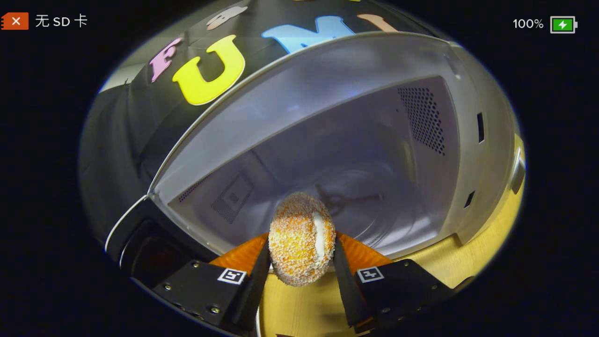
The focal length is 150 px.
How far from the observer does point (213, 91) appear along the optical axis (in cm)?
37.3

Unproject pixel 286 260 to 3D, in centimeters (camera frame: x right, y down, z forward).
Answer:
(-1.1, 8.0, 9.8)

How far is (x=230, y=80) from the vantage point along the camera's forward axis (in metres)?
0.360

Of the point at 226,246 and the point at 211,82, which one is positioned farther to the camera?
the point at 211,82

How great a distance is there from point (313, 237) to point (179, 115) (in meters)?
0.658

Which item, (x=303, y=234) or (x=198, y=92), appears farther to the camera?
(x=198, y=92)

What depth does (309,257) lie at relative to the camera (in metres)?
0.098

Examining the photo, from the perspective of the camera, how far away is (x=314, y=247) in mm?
101

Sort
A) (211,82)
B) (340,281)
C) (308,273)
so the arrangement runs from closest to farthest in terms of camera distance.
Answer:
(340,281), (308,273), (211,82)

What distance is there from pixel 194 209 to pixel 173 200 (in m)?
0.036

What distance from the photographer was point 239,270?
66mm

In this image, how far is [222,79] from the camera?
0.357 meters

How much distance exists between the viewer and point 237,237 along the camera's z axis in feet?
0.595

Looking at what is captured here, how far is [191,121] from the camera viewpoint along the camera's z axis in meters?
0.421

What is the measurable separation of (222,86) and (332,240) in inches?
21.44

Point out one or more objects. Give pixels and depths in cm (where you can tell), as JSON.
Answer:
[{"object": "turntable hub", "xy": [337, 200]}, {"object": "microwave oven", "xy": [327, 140]}, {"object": "food", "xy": [302, 238], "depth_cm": 10.4}]

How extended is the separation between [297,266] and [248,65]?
553 mm

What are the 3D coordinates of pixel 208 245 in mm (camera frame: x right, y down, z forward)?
(-113, 103, 138)
